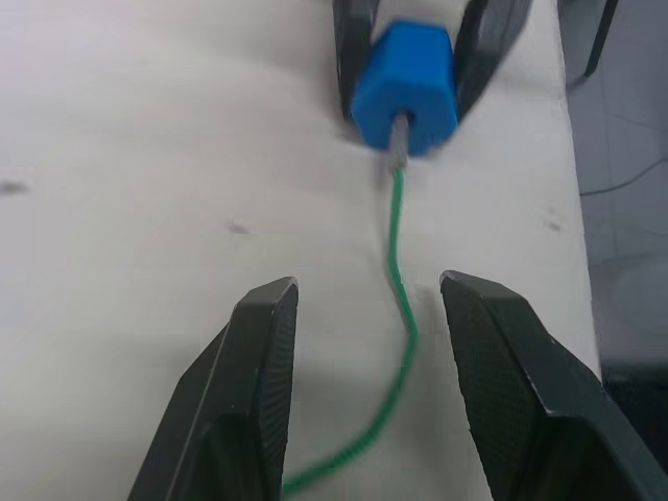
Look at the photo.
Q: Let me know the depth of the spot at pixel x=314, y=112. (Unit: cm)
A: about 14.1 centimeters
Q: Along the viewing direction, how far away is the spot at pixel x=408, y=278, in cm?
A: about 11.4 centimeters
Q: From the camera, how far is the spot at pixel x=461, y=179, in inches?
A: about 5.3 inches
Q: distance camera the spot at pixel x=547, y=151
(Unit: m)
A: about 0.148 meters
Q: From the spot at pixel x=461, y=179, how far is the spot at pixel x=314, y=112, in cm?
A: about 5.5 centimeters
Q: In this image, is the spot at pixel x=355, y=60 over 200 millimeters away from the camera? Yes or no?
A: no
